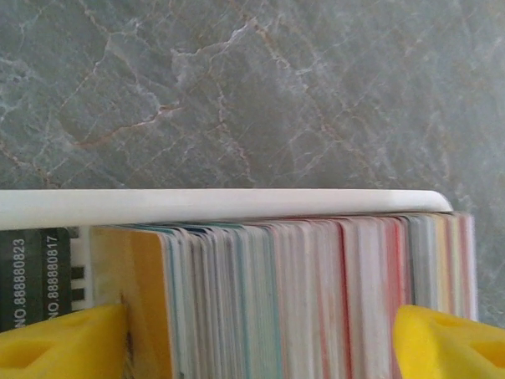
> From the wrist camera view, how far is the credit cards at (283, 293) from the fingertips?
about 12 millimeters
